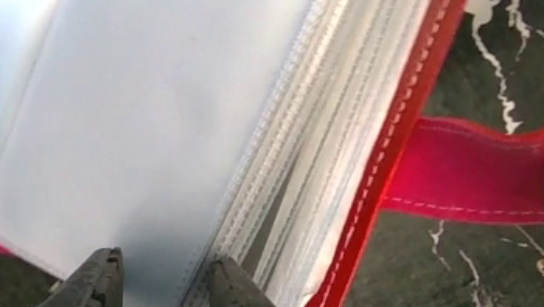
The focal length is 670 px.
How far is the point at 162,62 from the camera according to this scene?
0.461 ft

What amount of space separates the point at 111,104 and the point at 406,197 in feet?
0.21

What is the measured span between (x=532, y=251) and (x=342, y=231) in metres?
0.09

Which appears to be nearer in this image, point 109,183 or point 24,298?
point 109,183

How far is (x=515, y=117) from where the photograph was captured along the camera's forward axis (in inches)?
8.02

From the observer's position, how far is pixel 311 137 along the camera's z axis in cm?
14.2

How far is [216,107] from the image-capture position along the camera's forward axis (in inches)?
5.54

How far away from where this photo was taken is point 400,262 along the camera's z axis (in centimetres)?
20.0

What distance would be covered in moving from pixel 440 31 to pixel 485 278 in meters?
0.10

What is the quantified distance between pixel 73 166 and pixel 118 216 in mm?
15

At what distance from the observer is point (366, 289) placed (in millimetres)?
198

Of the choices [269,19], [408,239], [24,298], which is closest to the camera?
[269,19]

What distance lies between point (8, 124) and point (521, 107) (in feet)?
0.47

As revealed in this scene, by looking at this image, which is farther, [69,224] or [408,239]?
[408,239]

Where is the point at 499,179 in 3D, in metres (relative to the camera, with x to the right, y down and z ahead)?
(0.039, 0.005, 0.124)

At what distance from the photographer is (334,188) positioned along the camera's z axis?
0.14 m

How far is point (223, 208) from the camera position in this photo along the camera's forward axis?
0.470 ft

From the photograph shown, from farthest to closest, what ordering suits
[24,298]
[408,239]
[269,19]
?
[408,239], [24,298], [269,19]

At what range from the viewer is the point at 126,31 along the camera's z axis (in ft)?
0.46

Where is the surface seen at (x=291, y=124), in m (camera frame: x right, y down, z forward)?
(0.004, -0.006, 0.141)

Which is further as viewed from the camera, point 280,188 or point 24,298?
point 24,298

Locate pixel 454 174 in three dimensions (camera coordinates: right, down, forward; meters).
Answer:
(0.034, 0.004, 0.133)
